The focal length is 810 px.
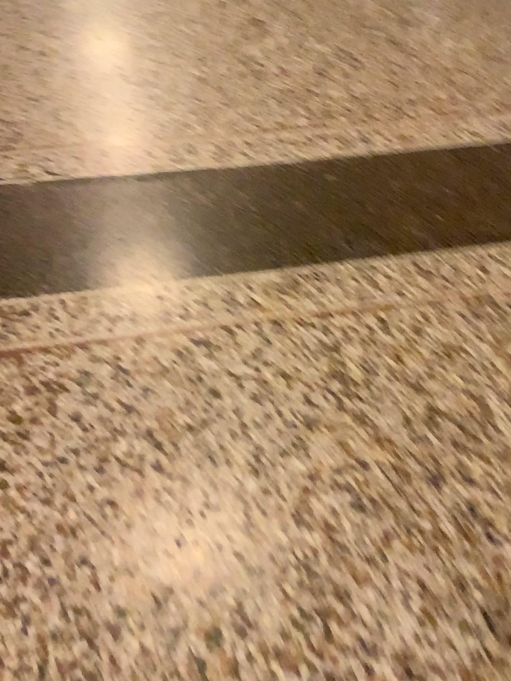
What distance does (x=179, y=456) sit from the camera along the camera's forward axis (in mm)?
1568

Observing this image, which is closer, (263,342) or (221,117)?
(263,342)

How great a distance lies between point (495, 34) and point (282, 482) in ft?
8.71

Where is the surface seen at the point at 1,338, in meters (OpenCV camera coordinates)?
(-0.56, -0.01, 1.81)

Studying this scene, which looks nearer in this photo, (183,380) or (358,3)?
(183,380)

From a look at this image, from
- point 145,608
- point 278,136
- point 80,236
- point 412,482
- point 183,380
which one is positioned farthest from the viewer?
point 278,136

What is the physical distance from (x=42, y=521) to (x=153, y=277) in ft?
2.39

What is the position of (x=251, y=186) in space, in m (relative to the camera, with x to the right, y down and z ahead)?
(-0.01, -0.45, 2.35)

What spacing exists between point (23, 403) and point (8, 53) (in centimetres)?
191

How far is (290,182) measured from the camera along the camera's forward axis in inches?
93.3

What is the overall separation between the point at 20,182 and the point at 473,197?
1312 millimetres

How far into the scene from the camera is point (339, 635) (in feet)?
4.27

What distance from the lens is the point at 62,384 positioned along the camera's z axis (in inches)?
67.3

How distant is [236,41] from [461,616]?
8.37 ft

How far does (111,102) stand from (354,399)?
157 cm

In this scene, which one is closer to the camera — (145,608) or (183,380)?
(145,608)

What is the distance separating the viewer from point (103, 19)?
3383mm

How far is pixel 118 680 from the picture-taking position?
1.24 meters

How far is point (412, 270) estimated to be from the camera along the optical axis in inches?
81.3

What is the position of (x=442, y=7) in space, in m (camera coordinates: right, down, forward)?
(0.86, -1.53, 3.65)

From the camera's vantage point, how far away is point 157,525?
145 centimetres

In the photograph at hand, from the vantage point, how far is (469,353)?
5.96 feet

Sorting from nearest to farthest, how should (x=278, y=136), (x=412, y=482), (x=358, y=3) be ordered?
(x=412, y=482) < (x=278, y=136) < (x=358, y=3)
